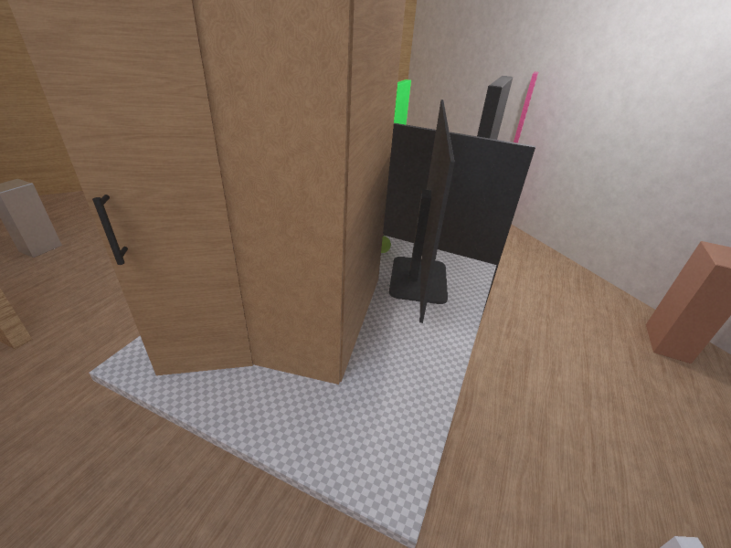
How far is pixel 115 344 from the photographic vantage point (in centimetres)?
195.9

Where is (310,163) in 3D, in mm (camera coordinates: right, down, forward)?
(-81, -162, 543)

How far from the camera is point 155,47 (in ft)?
1.559

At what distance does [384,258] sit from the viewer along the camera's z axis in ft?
4.061

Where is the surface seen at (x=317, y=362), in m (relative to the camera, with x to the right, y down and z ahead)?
(-0.101, 0.185, 0.783)

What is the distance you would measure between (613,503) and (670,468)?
1.187ft

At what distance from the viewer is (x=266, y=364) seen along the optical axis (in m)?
0.828

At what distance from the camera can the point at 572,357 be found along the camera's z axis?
207.9 cm

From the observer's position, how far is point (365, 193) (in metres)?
0.702

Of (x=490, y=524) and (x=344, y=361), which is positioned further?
(x=490, y=524)

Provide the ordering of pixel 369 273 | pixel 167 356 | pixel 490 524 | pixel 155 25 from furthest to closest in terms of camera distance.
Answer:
pixel 490 524 > pixel 369 273 > pixel 167 356 > pixel 155 25

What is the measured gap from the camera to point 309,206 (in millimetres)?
583

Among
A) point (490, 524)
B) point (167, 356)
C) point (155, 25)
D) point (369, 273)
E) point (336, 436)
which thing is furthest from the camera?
point (490, 524)

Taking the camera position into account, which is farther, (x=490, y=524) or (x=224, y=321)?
(x=490, y=524)

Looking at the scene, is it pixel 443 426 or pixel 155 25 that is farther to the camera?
pixel 443 426

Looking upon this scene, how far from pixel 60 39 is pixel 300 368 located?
0.648m

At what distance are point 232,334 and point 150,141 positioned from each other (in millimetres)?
396

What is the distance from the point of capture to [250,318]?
0.756 m

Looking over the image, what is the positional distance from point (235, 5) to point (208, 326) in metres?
0.545

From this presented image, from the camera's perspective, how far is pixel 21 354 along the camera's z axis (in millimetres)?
1868

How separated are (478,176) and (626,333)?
5.393 ft

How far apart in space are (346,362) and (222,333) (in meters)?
0.272

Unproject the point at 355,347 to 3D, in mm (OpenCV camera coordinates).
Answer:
(-23, 178, 901)
